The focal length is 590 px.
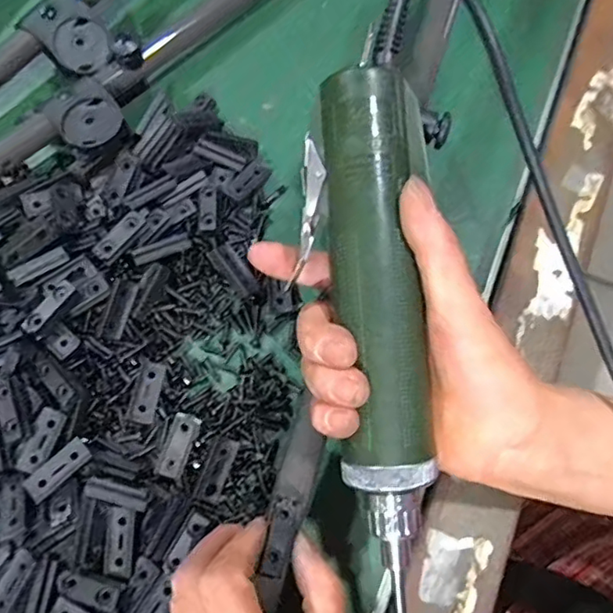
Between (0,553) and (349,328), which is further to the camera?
(0,553)

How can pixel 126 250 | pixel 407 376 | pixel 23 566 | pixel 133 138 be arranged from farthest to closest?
pixel 133 138 → pixel 126 250 → pixel 23 566 → pixel 407 376

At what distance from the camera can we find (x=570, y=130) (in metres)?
0.391

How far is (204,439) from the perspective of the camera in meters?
0.328

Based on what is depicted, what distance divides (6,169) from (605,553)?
48.1 cm

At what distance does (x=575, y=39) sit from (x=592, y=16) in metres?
0.025

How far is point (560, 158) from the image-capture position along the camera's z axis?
15.05 inches

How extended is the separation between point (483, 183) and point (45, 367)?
0.294 metres

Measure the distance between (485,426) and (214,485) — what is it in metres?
0.146

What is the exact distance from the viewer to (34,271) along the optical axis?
13.44 inches

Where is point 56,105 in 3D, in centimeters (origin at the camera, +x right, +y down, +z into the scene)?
(-15.8, -12.7, 37.0)

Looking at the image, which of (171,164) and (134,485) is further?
(171,164)

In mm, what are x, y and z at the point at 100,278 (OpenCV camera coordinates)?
(-119, -16, 339)

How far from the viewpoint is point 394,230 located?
25.2 cm

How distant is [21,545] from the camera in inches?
11.85

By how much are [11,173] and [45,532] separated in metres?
0.229

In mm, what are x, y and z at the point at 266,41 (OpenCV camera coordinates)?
(-29, -192, 423)

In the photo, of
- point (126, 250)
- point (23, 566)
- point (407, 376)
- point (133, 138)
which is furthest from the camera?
point (133, 138)

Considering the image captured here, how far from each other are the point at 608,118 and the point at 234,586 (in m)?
0.369

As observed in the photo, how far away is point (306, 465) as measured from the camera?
0.967 ft

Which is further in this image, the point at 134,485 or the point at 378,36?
the point at 134,485

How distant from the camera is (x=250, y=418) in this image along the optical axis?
33.4 cm

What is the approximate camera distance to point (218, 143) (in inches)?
15.26
